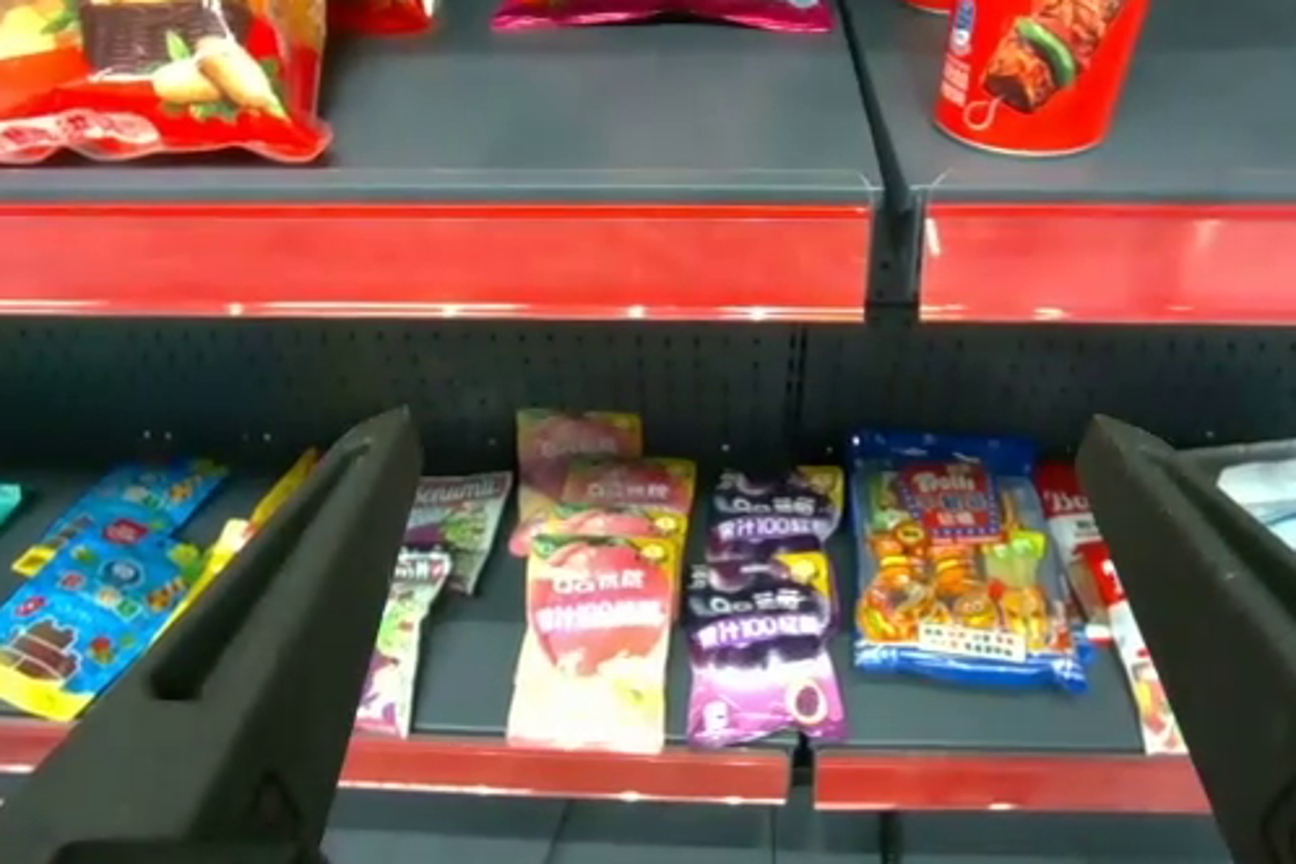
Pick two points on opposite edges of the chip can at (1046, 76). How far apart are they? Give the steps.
Actual span ~ 6.2 cm
Endpoints: (943, 76), (1122, 76)
Apparent span = 1122 - 943 = 179 px
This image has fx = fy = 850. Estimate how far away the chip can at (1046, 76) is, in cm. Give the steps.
Distance from the camera = focal length * actual span / apparent span = 850 * 6.2 / 179 = 29.4 cm
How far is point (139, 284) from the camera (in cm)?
31.4
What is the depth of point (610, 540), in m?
0.671
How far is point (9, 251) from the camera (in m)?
0.314
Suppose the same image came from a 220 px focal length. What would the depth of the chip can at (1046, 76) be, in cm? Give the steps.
Distance from the camera = focal length * actual span / apparent span = 220 * 6.2 / 179 = 7.6 cm
